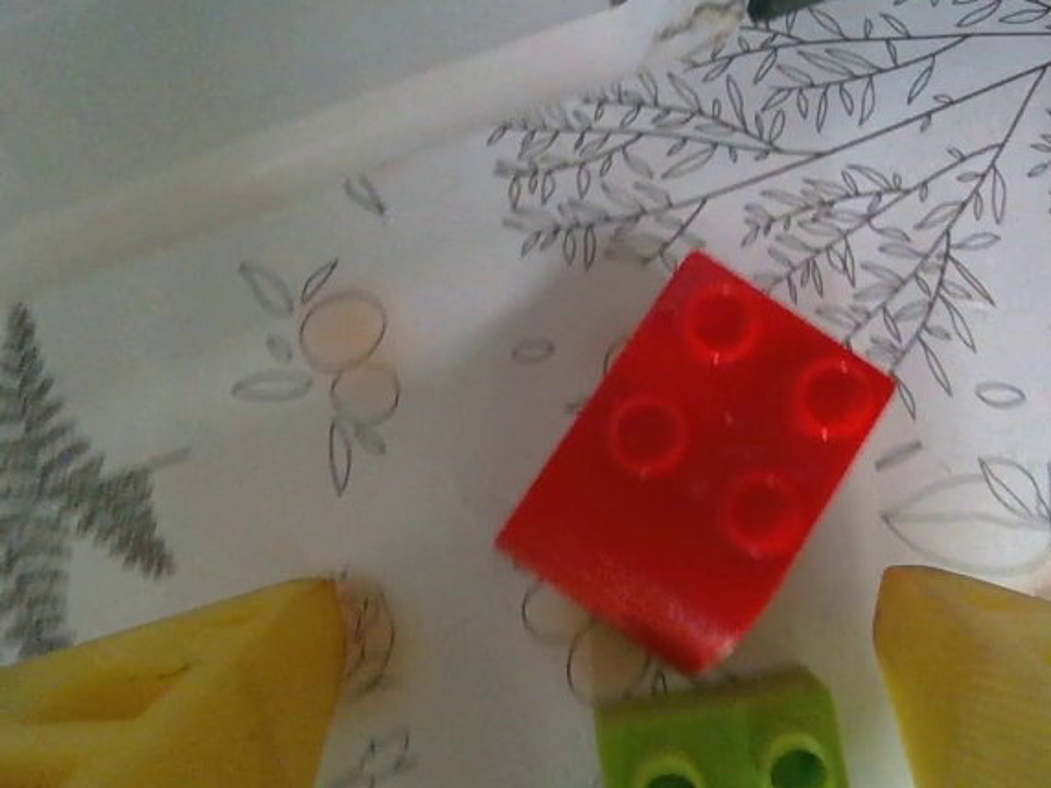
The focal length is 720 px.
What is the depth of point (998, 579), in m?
0.11
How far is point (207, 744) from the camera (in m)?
0.07
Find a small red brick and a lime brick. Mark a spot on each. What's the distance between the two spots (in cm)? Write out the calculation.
Small red brick: pixel (700, 457), depth ≈ 8.5 cm
Lime brick: pixel (727, 737), depth ≈ 9.0 cm
Gap across the image ≈ 3.7 cm
Depth gap = 9.0 - 8.5 = 0.5 cm
Total distance = √(gap across the image² + depth gap²) = √(3.7² + 0.5²) = 3.7 cm
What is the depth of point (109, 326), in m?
0.10
